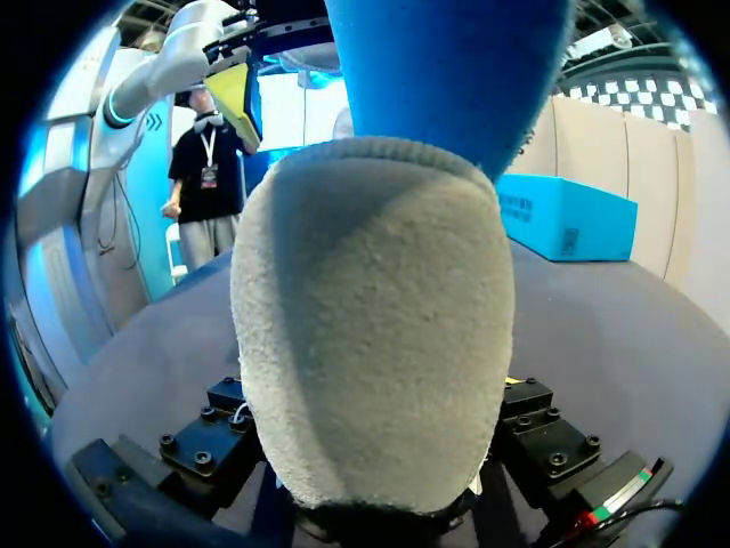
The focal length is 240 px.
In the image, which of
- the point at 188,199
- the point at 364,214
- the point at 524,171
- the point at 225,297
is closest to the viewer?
the point at 364,214

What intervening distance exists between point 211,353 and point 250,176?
6.164 feet

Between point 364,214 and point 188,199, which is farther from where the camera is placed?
point 188,199

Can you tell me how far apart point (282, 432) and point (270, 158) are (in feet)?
7.059

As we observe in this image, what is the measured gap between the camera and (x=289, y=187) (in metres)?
0.046

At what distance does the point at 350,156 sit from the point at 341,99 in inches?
78.36

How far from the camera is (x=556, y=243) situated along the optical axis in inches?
12.60

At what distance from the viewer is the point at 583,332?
0.163 meters

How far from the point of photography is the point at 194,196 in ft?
2.728

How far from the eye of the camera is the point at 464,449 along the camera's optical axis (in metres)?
0.048

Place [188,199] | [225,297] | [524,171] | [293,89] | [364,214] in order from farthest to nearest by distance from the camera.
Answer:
[524,171]
[293,89]
[188,199]
[225,297]
[364,214]

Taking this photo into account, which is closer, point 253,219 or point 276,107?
point 253,219

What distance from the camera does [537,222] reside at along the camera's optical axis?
1.176 ft

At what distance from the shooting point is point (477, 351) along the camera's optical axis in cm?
4.9

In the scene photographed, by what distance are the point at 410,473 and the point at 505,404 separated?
4.1 centimetres

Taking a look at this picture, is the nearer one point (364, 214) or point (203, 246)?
point (364, 214)

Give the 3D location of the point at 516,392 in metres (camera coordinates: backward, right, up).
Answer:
(-0.072, 0.050, -0.041)

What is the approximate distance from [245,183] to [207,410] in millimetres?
1940

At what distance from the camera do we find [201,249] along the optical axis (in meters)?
0.927

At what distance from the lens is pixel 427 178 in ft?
0.150

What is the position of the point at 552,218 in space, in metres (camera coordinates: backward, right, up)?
(-0.314, 0.283, 0.103)

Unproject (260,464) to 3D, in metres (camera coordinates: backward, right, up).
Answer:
(-0.085, -0.062, -0.094)

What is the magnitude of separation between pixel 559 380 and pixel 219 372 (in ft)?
0.817
